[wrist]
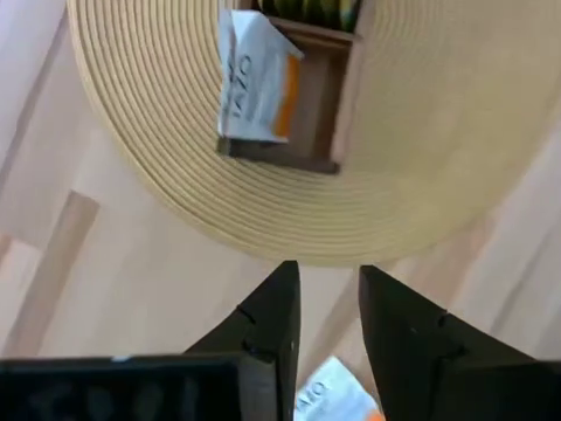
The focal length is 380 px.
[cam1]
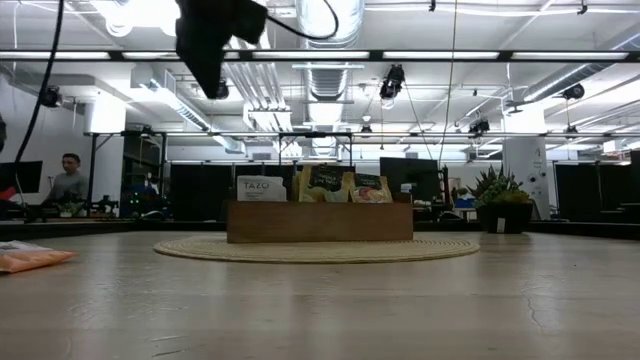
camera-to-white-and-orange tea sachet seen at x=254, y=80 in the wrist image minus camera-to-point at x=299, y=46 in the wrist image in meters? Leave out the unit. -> -0.042
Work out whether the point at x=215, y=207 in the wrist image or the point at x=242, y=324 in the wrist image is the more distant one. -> point at x=215, y=207 in the wrist image
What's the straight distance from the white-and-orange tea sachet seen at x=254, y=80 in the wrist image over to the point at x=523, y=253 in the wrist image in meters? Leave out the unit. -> 0.256
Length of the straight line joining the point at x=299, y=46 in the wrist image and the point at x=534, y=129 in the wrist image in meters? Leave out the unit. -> 0.193
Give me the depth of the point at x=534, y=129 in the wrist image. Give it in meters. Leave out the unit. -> 0.283
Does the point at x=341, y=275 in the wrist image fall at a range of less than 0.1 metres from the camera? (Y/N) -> N
